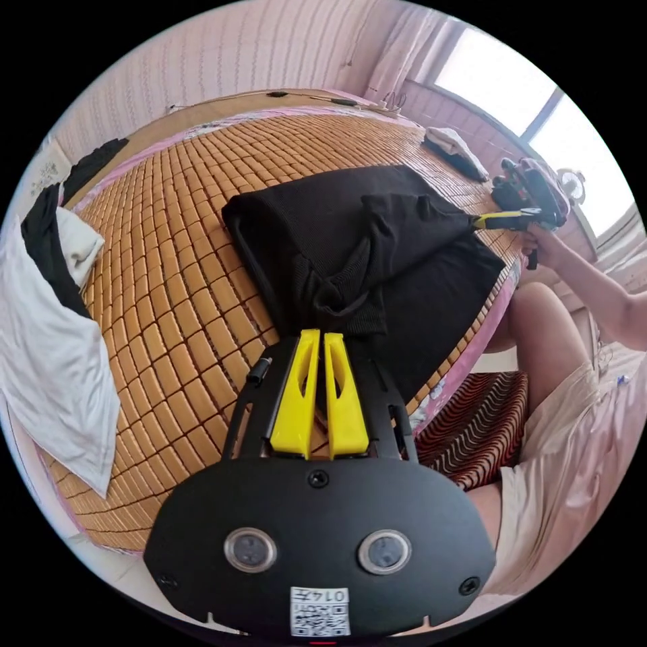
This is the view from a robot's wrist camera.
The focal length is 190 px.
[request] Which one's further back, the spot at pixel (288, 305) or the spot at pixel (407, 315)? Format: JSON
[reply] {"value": "spot at pixel (407, 315)"}
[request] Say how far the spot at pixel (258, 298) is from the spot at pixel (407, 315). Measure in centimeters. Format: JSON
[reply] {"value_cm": 18.7}
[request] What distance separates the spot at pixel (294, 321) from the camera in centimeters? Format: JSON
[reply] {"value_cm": 20.0}
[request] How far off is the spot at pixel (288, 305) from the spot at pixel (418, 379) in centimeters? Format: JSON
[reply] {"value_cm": 17.8}
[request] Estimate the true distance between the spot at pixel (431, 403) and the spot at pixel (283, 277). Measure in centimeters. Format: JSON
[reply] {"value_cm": 24.8}
